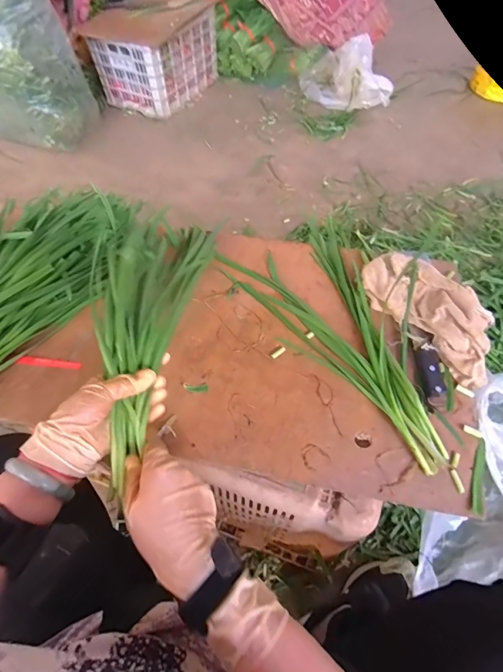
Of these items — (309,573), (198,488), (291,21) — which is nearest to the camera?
(198,488)

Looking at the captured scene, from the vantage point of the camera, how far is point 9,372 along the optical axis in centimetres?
53.4

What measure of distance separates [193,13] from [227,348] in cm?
162.7

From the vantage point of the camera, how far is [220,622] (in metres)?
0.272

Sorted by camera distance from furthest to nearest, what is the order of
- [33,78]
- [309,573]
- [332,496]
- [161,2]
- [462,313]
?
[161,2], [33,78], [309,573], [462,313], [332,496]

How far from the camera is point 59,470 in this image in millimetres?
352

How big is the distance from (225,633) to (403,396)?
0.341 metres

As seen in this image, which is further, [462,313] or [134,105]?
[134,105]

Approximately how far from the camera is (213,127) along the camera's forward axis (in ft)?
5.061

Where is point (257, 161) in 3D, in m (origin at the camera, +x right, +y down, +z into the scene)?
(0.022, -0.685, 1.440)

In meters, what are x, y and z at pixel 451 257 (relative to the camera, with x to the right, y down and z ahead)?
(0.592, -0.232, 1.085)

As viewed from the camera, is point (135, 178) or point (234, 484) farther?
point (135, 178)

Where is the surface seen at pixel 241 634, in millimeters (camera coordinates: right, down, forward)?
(-8, 219, 270)

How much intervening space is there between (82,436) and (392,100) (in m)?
1.878

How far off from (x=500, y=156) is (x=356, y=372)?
1454mm

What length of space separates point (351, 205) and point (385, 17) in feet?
4.823

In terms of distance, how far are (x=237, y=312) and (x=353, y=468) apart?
281 mm

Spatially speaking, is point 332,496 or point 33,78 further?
point 33,78

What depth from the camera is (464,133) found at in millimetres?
1536

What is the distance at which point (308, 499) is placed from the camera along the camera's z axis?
17.81 inches

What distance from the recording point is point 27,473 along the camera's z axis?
347 millimetres

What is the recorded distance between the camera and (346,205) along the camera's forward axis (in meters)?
1.286

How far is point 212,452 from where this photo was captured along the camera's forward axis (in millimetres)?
470
